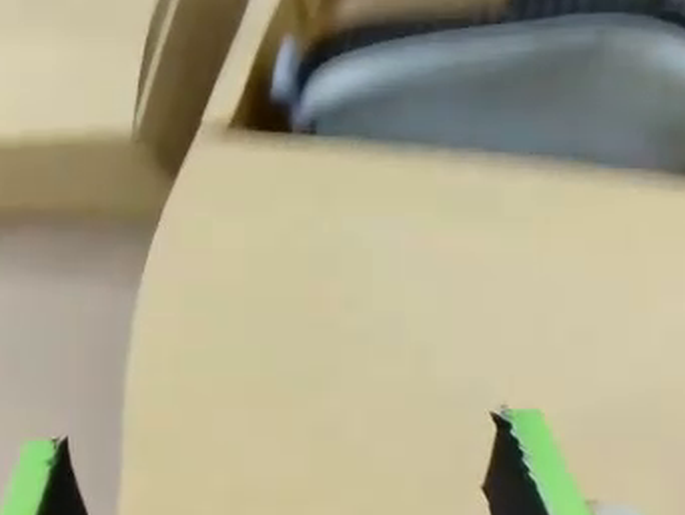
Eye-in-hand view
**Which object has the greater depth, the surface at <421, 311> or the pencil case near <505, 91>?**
the pencil case near <505, 91>

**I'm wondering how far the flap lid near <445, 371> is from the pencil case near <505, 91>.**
0.141m

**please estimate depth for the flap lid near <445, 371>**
0.255m

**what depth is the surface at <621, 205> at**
0.265m

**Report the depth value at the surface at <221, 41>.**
0.422m

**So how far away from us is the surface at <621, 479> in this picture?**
0.224m

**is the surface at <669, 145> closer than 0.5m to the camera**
yes

